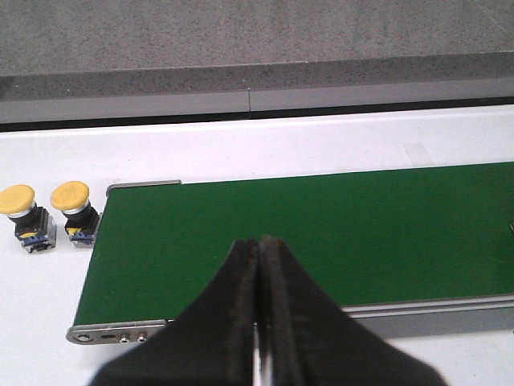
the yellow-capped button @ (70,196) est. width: 4 cm
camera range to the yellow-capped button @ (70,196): 41 cm
